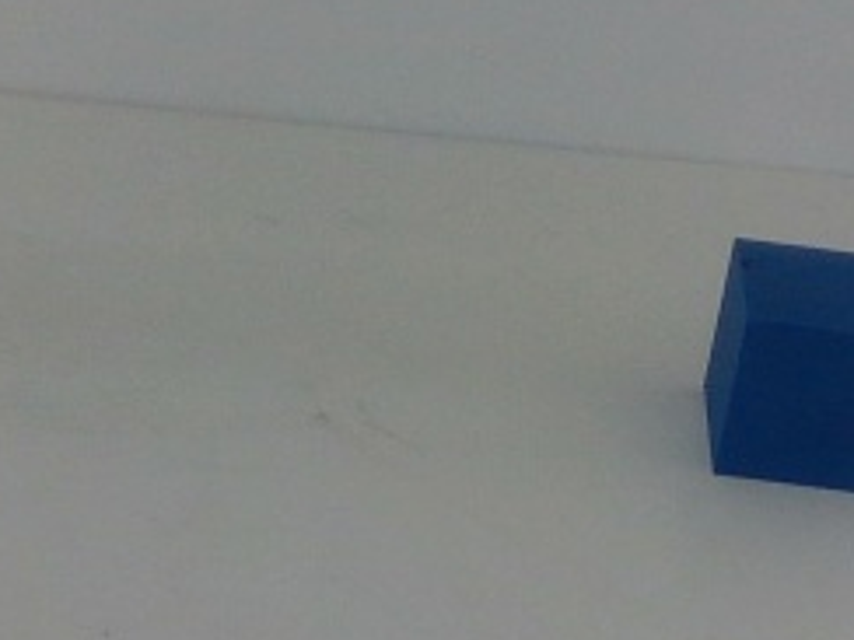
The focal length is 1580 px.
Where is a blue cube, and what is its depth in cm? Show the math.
Location: (820, 361)
Edges: (803, 485), (834, 253)
Size in pixels = √((834 − 803)² + (485 − 253)²) = 234 px
Actual size ≈ 6.8 cm
Depth = focal length × actual size / size in pixels = 1580 × 6.8 / 234 = 45.9 cm
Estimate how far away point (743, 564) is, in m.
0.42
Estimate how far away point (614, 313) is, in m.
0.54
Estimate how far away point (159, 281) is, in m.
0.51
